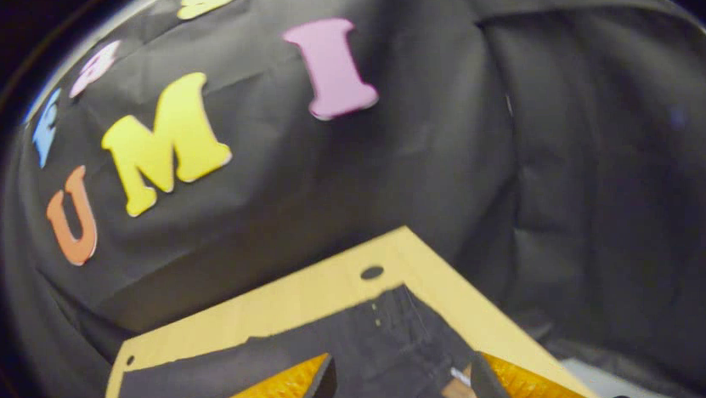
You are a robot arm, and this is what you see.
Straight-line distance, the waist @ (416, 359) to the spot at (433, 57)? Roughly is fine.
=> ~77 centimeters
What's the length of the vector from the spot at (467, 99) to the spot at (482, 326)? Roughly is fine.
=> ~64 centimeters
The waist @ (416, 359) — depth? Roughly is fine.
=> ~30 centimeters
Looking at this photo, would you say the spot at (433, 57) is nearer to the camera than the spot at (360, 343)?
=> no
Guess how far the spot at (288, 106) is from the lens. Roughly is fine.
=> ~58 centimeters
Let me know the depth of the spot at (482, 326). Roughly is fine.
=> ~32 centimeters
